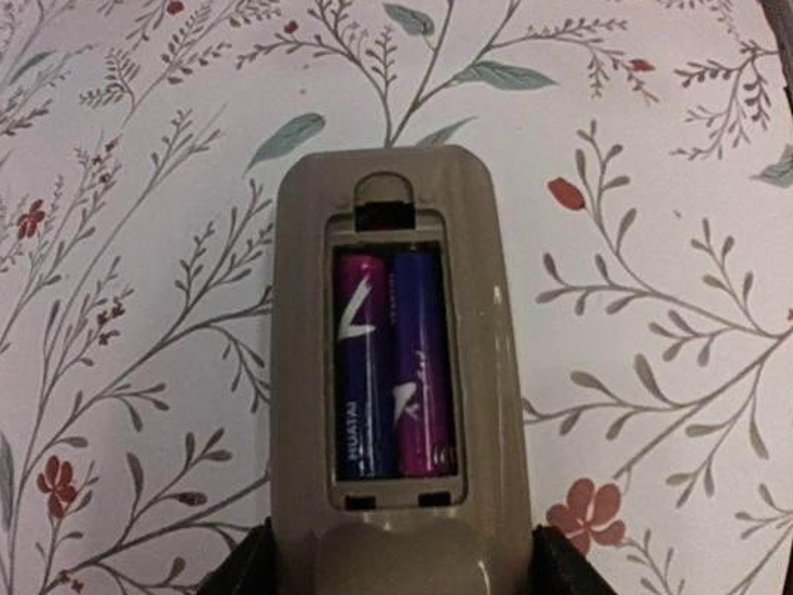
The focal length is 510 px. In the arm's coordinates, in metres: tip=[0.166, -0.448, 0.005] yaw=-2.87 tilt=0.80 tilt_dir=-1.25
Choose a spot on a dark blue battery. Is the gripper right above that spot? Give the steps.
Dark blue battery: pixel (361, 333)
Where the gripper would land: (407, 551)
Gap right in the image ≈ -0.007 m
Gap up in the image ≈ 0.041 m
Image right, in the arm's axes = (cos(yaw), sin(yaw)) = (cos(-2.87), sin(-2.87)) = (-0.963, -0.268)
Image up, in the arm's axes = (-sin(yaw), cos(yaw)) = (0.268, -0.963)
Move = gap right * image right + gap up * image up = -0.007 * (-0.963, -0.268) + 0.041 * (0.268, -0.963) = (0.018, -0.038) m
New position = tip + move = (0.166, -0.448) + (0.018, -0.038) = (0.184, -0.486) m
Distance to move = sqrt(0.018^2 + (-0.038)^2) = 0.042 m
Lined up (within 0.02 m)? 0.042 >= 0.02, so no
